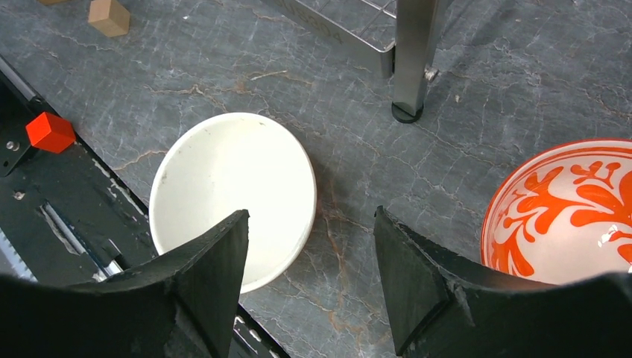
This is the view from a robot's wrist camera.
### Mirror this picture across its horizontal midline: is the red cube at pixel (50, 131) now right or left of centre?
Left.

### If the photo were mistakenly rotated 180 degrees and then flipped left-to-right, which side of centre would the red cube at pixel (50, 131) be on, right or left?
Left.

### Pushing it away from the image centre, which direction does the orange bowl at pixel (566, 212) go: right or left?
Right.

